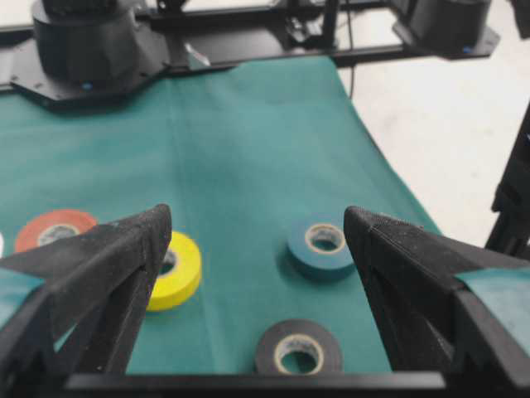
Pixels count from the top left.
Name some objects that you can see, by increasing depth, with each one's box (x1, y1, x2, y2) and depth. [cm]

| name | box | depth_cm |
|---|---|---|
| black tape roll | [255, 319, 343, 375] | 41.3 |
| yellow tape roll | [147, 231, 201, 311] | 44.4 |
| red tape roll | [15, 210, 97, 253] | 49.2 |
| blue tape roll | [287, 215, 355, 281] | 50.4 |

